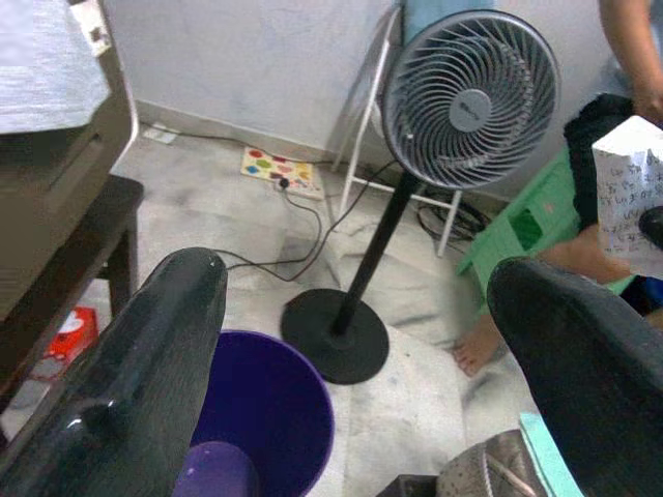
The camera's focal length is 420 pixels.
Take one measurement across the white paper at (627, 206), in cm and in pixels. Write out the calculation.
True size ≈ 8.3 cm
Edges: (627, 119), (627, 261)
Size in the image = 261 − 119 = 142 px
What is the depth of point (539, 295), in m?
0.083
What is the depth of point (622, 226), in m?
0.244
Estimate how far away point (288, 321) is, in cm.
105.1
